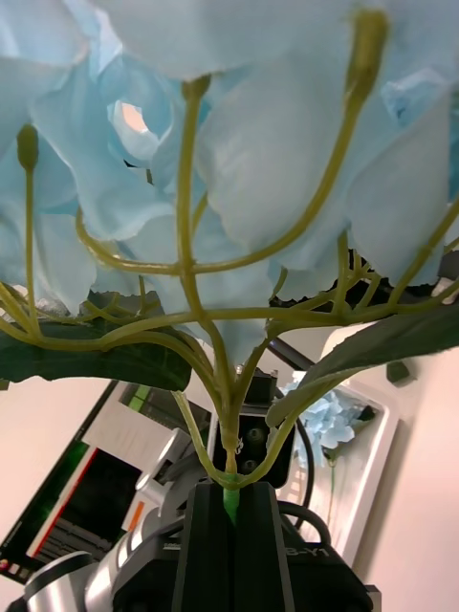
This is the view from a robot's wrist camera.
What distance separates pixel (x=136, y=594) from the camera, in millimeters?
163
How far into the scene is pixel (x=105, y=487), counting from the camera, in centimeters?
166.0
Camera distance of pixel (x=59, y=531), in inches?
57.7
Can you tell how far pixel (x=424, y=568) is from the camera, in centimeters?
46.1
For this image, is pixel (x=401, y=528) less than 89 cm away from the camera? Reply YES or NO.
YES.
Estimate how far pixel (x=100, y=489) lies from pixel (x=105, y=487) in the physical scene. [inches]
0.9
